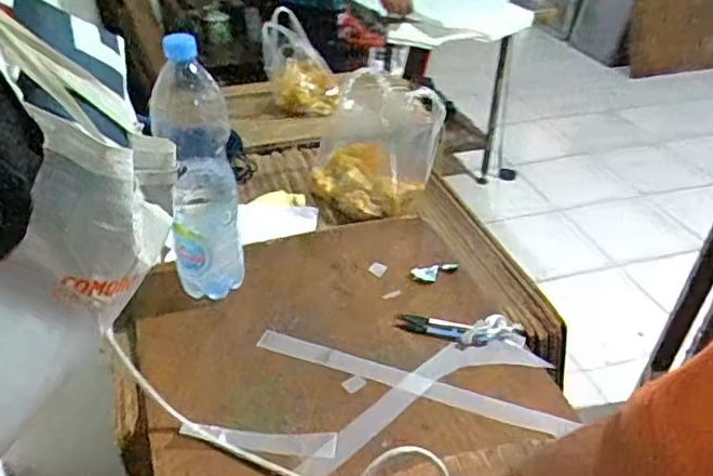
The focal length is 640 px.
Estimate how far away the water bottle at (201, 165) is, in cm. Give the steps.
Edge pixels: (172, 33), (218, 300)
Actual size ≈ 32.8 cm
Apparent size = √((218 − 172)² + (300 − 33)²) = 271 px
Distance = focal length × actual size ÷ apparent size = 640 × 32.8 ÷ 271 = 77.5 cm
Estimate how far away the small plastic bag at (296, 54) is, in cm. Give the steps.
Edge pixels: (266, 21), (328, 115)
Actual size ≈ 23.6 cm
Apparent size = √((328 − 266)² + (115 − 21)²) = 113 px
Distance = focal length × actual size ÷ apparent size = 640 × 23.6 ÷ 113 = 133.7 cm
